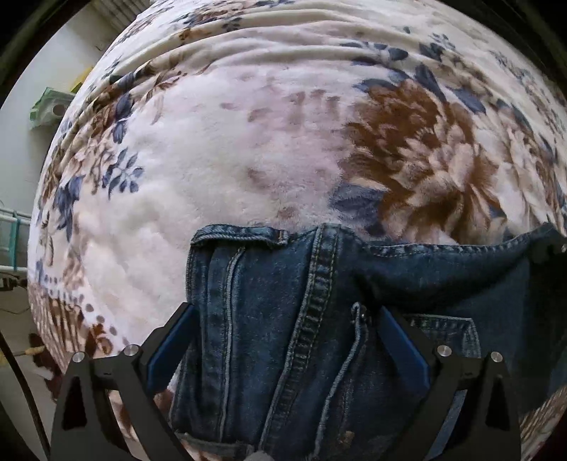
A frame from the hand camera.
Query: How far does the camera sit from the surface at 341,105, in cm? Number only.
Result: 13.8
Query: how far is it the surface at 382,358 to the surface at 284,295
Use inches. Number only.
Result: 2.5
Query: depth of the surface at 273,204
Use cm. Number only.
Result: 13.5
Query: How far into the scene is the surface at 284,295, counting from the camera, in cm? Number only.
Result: 10.6
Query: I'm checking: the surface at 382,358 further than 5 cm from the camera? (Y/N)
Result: Y.
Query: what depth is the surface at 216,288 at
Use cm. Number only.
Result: 11.7
